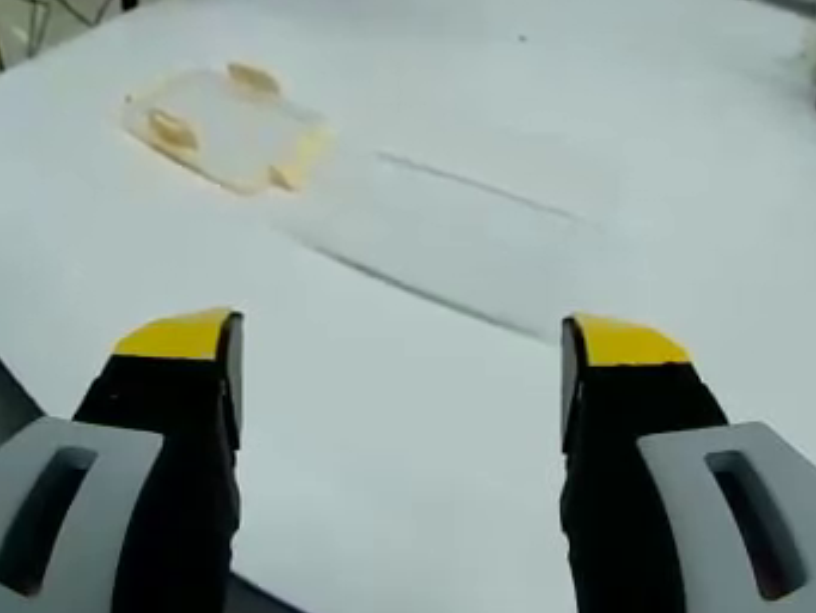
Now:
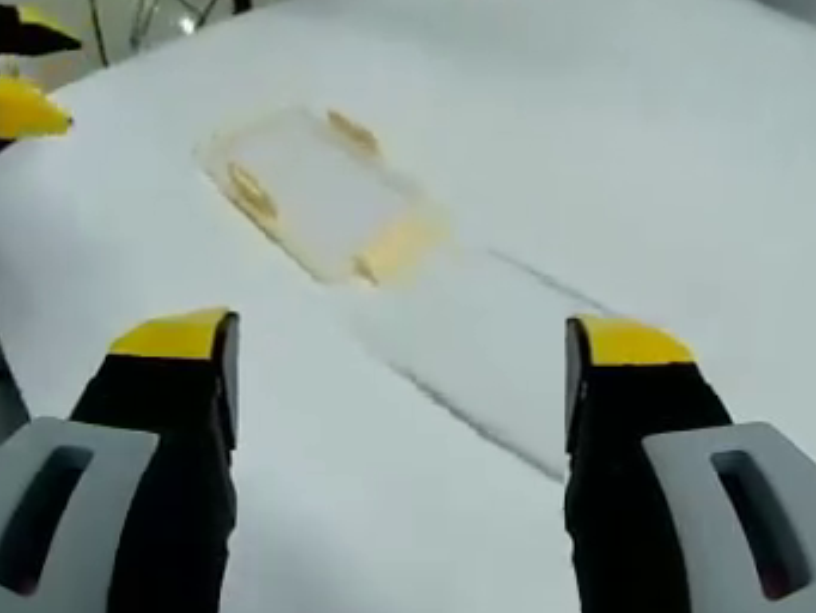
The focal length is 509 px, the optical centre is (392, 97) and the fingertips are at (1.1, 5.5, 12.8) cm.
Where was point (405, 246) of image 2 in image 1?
[313, 160]
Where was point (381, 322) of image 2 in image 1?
[300, 217]
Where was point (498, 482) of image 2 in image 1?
[437, 329]
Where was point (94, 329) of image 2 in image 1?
[43, 271]
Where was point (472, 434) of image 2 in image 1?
[403, 294]
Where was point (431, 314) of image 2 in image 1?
[346, 207]
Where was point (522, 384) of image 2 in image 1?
[444, 253]
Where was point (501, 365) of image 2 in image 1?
[422, 240]
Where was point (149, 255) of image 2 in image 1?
[85, 201]
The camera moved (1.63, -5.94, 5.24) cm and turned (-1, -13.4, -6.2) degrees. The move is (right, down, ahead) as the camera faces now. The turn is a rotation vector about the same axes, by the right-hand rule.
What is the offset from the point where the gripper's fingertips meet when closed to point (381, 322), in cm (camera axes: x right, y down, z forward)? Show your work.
In image 1: (300, 217)
Lens distortion: too large to triangulate
Depth by eye ≈ 27.3 cm
Right of the camera ≈ -0.6 cm
Down from the camera ≈ 13.0 cm
From the fingertips = (right, down, depth) - fingertips = (-0.6, 13.0, 27.3) - (1.1, 5.5, 12.8) = (-1.7, 7.5, 14.5) cm
Between the fingers? no
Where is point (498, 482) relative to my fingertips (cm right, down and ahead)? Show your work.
In image 1: (437, 329)
Lens distortion: too large to triangulate
Depth by eye ≈ 18.8 cm
Right of the camera ≈ 5.1 cm
Down from the camera ≈ 18.4 cm
From the fingertips = (right, down, depth) - fingertips = (5.1, 18.4, 18.8) - (1.1, 5.5, 12.8) = (4.0, 12.9, 6.0) cm
Between the fingers? no
